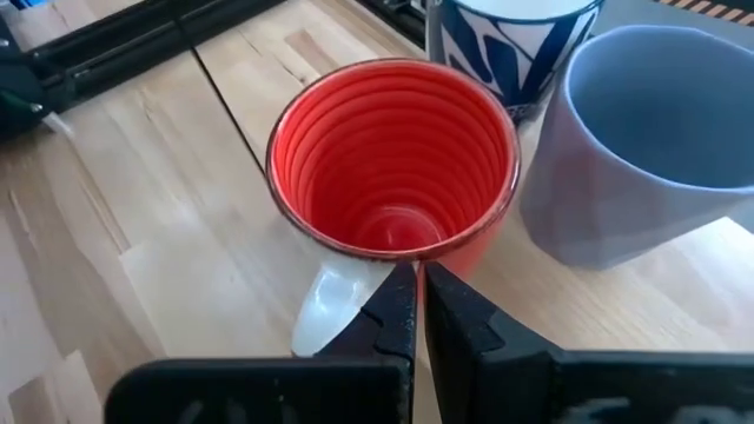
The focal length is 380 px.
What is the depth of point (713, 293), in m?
0.208
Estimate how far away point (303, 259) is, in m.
0.272
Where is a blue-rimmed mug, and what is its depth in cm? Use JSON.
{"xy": [507, 41], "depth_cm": 16.7}
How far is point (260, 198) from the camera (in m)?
0.297
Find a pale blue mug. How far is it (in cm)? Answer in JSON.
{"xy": [621, 211], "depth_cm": 15.2}
